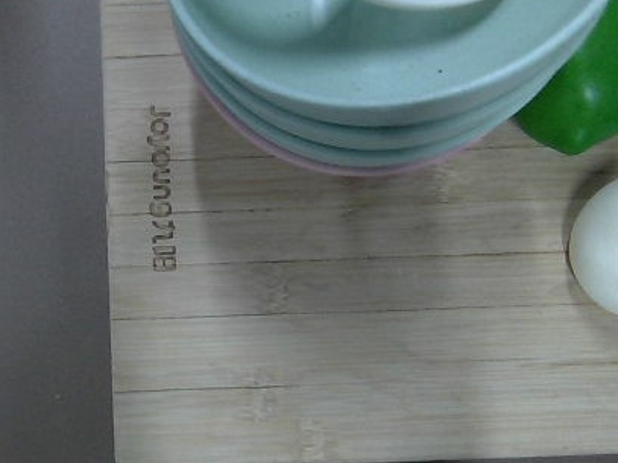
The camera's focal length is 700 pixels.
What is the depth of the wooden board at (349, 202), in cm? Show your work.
Real size ≈ 20.4 cm
Edge pixels: (109, 209), (588, 196)
Size in pixels = sqrt((588 - 109)^2 + (209 - 196)^2) = 479 px
Distance from the camera = focal length * real size / size in pixels = 700 * 20.4 / 479 = 29.8 cm
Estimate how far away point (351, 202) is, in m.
0.298
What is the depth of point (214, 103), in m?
0.239
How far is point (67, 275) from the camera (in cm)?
31.6
